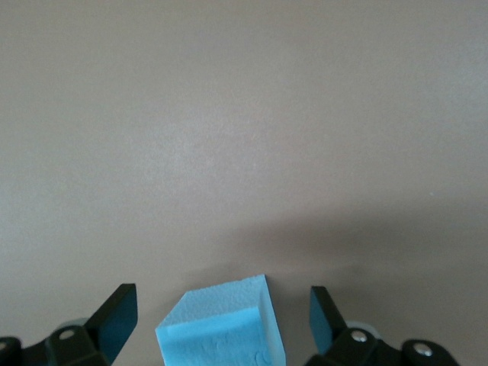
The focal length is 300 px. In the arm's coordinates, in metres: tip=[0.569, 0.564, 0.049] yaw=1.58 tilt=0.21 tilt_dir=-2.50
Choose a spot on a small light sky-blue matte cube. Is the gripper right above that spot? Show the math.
Small light sky-blue matte cube: pixel (221, 324)
Going straight down, the gripper lands at: (238, 271)
Offset right in the image ≈ 0.000 m
Offset up in the image ≈ -0.012 m
Image right, in the arm's axes = (cos(yaw), sin(yaw)) = (cos(1.58), sin(1.58)) = (-0.009, 1.000)
Image up, in the arm's axes = (-sin(yaw), cos(yaw)) = (-1.000, -0.009)
Move = offset right * image right + offset up * image up = 0.000 * (-0.009, 1.000) + (-0.012) * (-1.000, -0.009) = (0.012, 0.000) m
Target = tip + move = (0.569, 0.564) + (0.012, 0.000) = (0.581, 0.564) m
Length of the move = sqrt(0.012^2 + 0.000^2) = 0.012 m
Lined up (within 0.02 m)? 0.012 < 0.02, so yes
